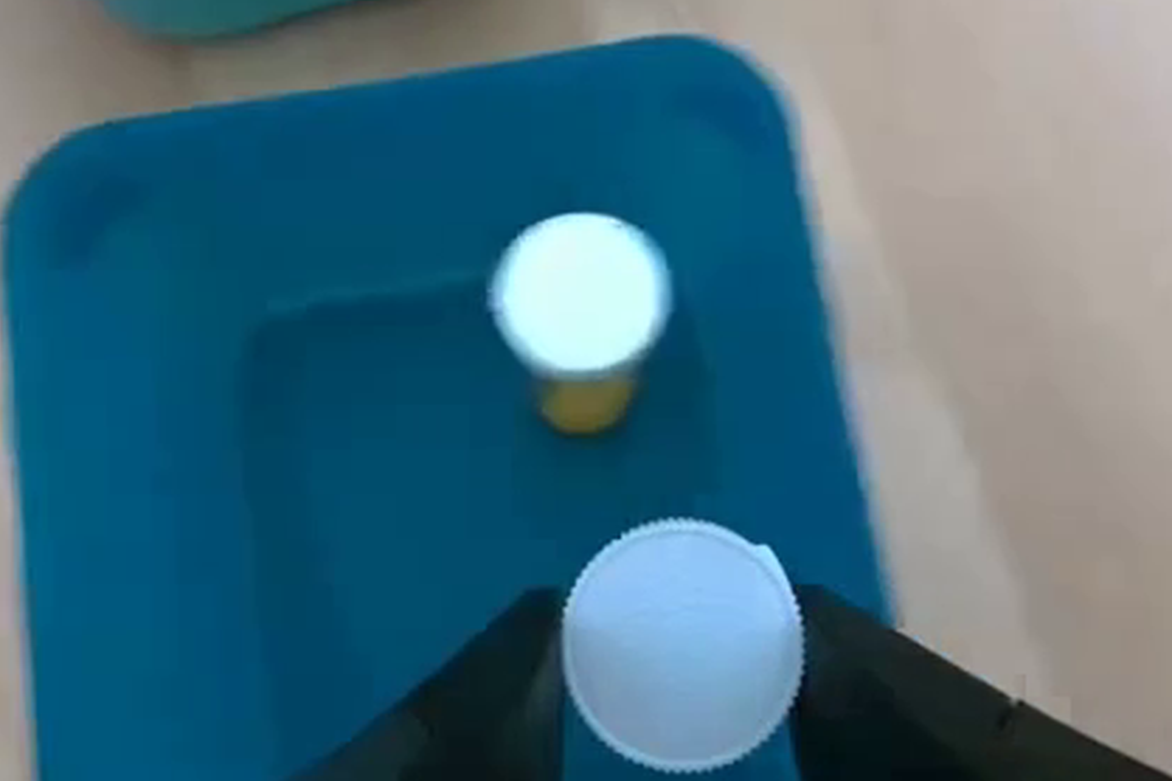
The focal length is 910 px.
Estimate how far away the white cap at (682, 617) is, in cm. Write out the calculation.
Real span ≈ 2.6 cm
Endpoints: (682, 521), (682, 771)
Apparent span = 771 - 521 = 250 px
Depth = focal length * real span / apparent span = 910 * 2.6 / 250 = 9.5 cm
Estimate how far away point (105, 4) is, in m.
0.197
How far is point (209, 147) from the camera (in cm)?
14.9
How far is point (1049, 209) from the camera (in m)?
0.211
